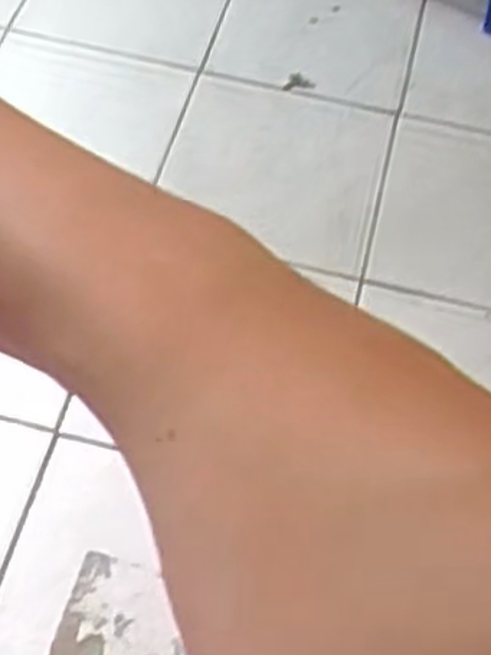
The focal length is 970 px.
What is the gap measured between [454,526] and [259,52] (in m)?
0.825

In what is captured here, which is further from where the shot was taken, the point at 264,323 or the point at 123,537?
the point at 123,537

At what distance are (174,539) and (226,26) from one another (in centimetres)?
86.4

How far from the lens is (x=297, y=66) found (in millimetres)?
898

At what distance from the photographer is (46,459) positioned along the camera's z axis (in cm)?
73.7

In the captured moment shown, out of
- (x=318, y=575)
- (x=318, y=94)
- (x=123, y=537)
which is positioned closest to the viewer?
(x=318, y=575)

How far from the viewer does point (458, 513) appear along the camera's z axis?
138mm

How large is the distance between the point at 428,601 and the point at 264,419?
0.035 meters

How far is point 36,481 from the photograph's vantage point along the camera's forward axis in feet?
2.406

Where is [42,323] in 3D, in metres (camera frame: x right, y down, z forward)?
(-0.034, -0.001, 0.163)

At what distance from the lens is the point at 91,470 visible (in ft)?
2.383

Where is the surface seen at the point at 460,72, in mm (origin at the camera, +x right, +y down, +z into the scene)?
(213, -252, 947)

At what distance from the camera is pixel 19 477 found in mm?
747

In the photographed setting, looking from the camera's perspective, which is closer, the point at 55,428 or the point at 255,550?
the point at 255,550

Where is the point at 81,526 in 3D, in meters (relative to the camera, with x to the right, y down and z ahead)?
(-0.117, 0.140, 0.706)

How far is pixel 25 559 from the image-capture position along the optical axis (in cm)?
69.9

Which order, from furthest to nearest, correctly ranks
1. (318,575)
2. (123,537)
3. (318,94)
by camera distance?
(318,94), (123,537), (318,575)

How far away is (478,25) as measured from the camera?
923mm

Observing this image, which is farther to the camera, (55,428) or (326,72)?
(326,72)

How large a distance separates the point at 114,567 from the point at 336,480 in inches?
22.66

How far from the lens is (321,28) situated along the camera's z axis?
36.54 inches

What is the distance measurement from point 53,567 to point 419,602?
594 millimetres

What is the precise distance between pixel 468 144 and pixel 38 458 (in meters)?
0.462
